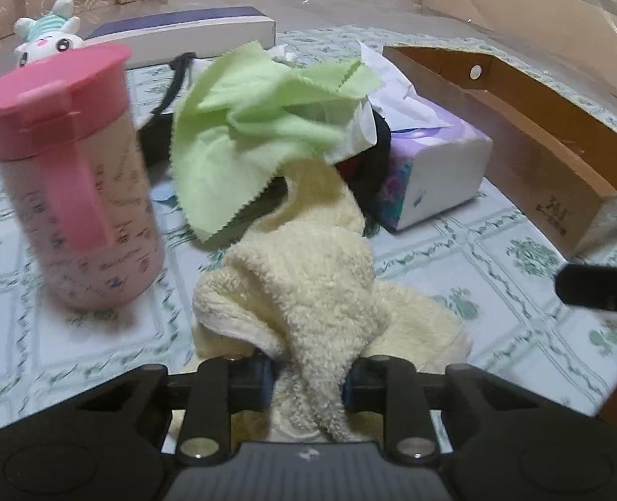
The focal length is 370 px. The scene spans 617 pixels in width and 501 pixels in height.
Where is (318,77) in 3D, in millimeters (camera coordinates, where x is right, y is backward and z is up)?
(6, -208, 105)

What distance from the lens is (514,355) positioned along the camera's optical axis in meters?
0.19

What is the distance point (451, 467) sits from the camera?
0.05m

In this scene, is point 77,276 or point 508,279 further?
point 508,279

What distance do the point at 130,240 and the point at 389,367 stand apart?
154mm

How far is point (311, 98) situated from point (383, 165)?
0.200ft

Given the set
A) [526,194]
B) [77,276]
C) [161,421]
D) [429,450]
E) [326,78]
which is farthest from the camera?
[526,194]

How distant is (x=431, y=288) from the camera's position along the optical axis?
0.22m

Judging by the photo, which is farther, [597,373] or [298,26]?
[298,26]

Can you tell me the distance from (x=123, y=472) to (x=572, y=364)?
24.1 cm

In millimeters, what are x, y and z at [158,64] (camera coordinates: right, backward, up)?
(-246, -519, 307)

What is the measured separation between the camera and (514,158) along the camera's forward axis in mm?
279

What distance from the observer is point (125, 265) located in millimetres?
189

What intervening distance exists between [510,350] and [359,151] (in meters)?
0.15

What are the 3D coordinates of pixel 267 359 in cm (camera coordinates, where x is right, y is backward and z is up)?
(-1.2, -10.6, -3.2)

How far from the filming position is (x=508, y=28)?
1.14m

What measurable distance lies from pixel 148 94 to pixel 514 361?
0.49 metres

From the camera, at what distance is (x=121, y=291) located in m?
0.20

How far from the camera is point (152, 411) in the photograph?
0.08 meters

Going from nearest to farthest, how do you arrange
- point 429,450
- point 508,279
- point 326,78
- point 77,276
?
point 429,450 < point 77,276 < point 326,78 < point 508,279

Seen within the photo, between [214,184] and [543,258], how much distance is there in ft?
0.81

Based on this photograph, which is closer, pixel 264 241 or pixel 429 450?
pixel 429 450

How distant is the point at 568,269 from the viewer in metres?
0.13
